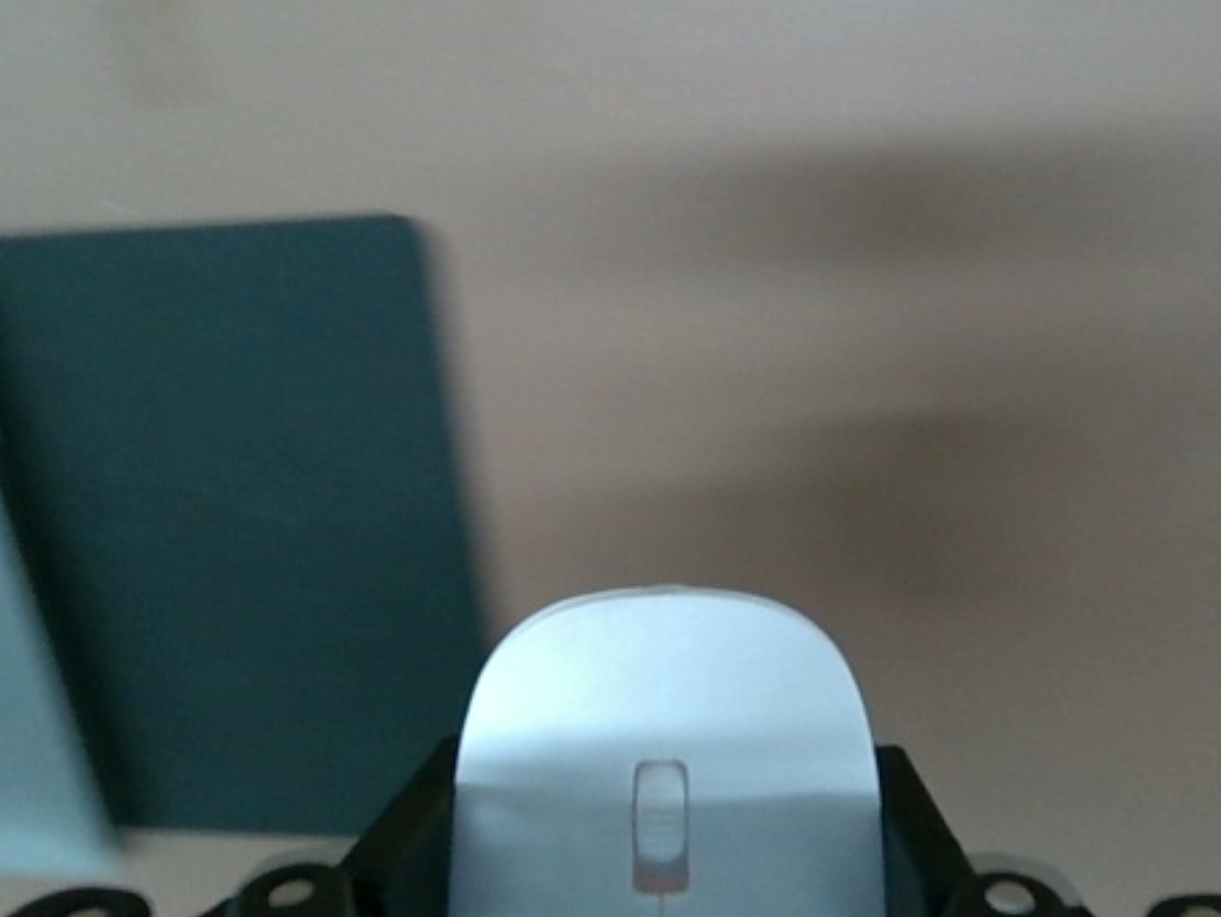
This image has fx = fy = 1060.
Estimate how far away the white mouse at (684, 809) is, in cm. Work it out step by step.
Actual size: about 5.5 cm
Edges: (454, 809), (877, 809)
Size in pixels = 877 - 454 = 423 px
Depth = focal length * actual size / size in pixels = 1060 * 5.5 / 423 = 13.8 cm
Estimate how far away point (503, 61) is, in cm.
26.9
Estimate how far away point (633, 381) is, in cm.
29.3
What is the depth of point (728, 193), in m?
0.273
